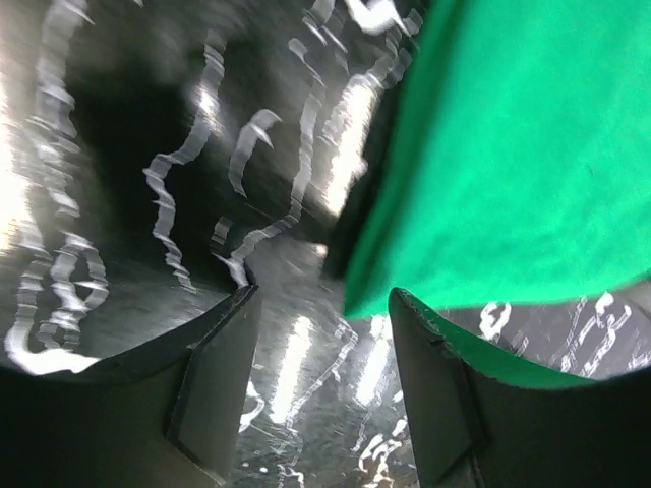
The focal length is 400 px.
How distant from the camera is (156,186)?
0.116m

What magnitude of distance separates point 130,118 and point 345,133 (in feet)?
0.214

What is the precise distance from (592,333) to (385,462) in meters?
0.198

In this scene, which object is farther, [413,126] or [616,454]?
[413,126]

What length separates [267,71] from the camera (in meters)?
0.113

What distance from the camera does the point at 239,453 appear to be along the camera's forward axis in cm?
20.0

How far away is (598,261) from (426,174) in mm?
140

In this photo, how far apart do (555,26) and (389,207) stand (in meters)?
0.084

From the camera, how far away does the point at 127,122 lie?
10.4cm

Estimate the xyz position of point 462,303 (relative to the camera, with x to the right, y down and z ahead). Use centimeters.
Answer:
(6.4, 2.6, 18.8)

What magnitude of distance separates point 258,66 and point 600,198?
0.178 metres

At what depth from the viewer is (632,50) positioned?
0.153 metres

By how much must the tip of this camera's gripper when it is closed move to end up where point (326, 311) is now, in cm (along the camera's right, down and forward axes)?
(0.1, 0.9, 2.5)

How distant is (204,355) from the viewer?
3.51 inches

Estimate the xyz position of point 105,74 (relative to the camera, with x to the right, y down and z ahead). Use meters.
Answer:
(-0.055, -0.043, 0.097)

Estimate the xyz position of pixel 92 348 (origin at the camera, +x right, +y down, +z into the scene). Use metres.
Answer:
(-0.080, 0.034, 0.134)

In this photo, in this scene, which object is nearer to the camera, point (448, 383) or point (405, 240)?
point (448, 383)

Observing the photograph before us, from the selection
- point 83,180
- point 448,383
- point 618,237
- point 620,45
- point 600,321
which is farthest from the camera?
point 600,321

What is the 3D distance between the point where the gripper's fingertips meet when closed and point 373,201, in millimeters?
42

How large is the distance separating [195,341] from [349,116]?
85mm

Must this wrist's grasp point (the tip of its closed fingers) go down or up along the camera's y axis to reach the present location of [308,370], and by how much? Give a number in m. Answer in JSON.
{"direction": "down", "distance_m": 0.039}

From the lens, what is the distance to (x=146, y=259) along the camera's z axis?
12.6cm

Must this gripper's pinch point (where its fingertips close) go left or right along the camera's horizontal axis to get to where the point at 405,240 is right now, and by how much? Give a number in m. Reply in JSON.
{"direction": "right", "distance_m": 0.032}

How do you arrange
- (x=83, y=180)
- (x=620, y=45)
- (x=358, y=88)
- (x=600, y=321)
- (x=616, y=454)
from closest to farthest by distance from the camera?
(x=616, y=454) < (x=83, y=180) < (x=358, y=88) < (x=620, y=45) < (x=600, y=321)

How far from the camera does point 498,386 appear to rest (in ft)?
0.196

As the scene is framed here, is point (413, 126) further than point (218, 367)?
Yes

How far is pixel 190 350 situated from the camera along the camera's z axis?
85 mm
